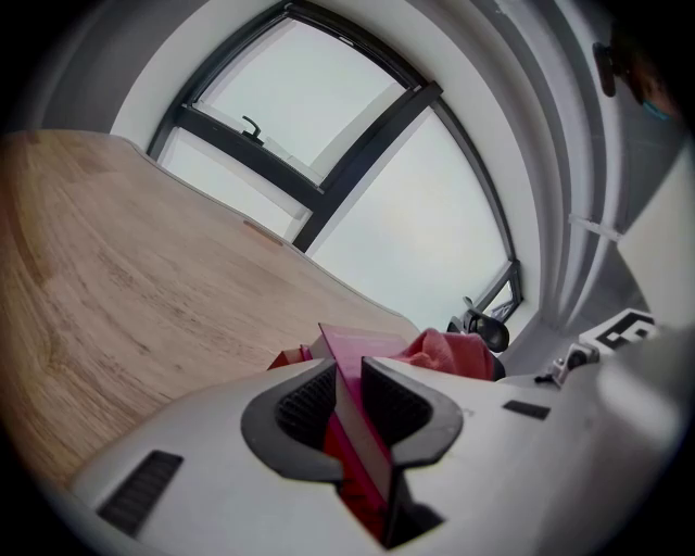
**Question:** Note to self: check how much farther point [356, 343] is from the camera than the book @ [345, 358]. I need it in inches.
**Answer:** Depth-wise, point [356, 343] exceeds the book @ [345, 358] by 1.0 inches.

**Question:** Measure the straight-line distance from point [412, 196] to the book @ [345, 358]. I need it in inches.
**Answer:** The straight-line distance between point [412, 196] and the book @ [345, 358] is 37.3 inches.

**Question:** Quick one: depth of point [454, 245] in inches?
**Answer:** The camera sees point [454, 245] at a depth of 40.0 inches.

